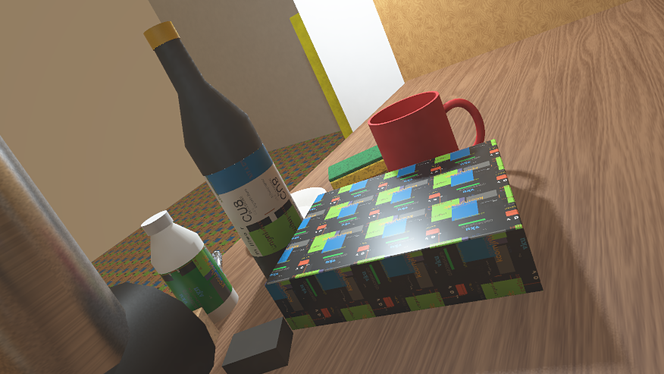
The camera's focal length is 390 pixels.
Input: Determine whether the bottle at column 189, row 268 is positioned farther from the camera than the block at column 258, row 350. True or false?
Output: True.
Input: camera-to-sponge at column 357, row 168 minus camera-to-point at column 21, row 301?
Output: About 45 centimetres.
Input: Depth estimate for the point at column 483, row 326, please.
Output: About 27 centimetres.
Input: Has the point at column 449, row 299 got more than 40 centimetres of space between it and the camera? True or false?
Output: False.
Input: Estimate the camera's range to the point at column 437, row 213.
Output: About 32 centimetres.
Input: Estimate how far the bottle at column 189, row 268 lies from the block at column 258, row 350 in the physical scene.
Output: About 14 centimetres.
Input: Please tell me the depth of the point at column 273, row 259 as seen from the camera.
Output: About 44 centimetres.
